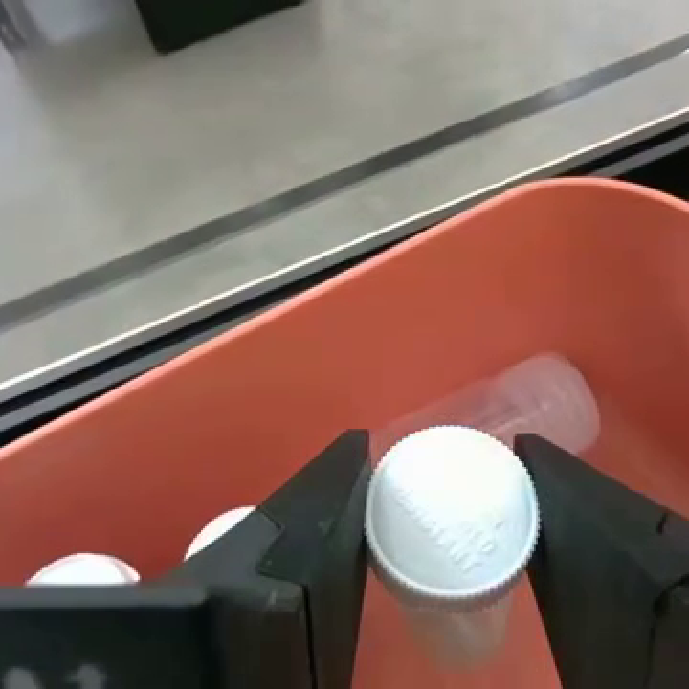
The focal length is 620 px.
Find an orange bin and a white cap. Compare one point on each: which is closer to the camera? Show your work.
Orange bin: pixel (588, 270), depth ≈ 16.4 cm
White cap: pixel (452, 513), depth ≈ 9.0 cm
Compare the depths: 9.0 < 16.4
Closer: white cap
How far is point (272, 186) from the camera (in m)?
1.591
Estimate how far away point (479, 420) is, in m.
0.172
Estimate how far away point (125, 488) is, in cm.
14.3
